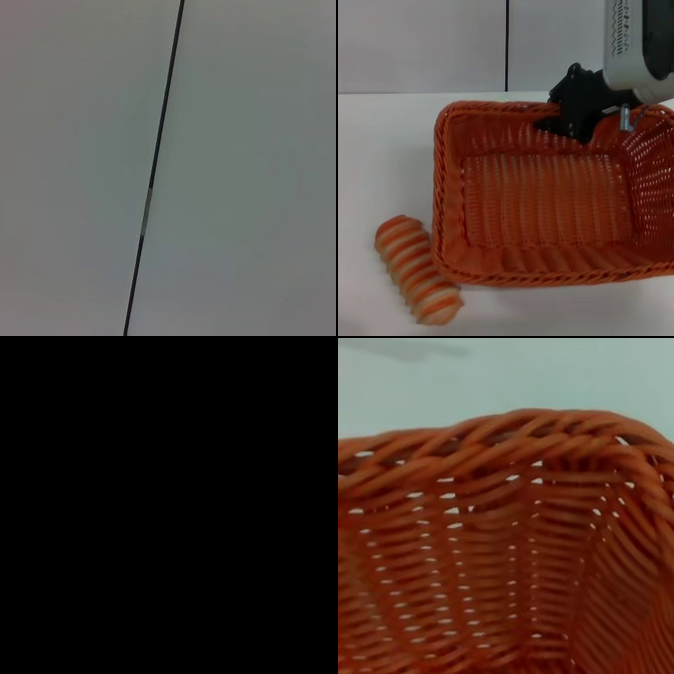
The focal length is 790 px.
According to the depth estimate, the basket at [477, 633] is 0.300 meters from the camera.
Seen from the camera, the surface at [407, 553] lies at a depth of 0.254 meters.
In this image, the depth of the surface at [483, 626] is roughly 0.297 meters.
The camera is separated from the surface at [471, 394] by 0.446 meters.
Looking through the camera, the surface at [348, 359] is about 0.443 meters away.
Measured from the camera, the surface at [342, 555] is 0.246 meters away.
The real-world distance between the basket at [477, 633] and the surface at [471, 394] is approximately 0.183 meters.
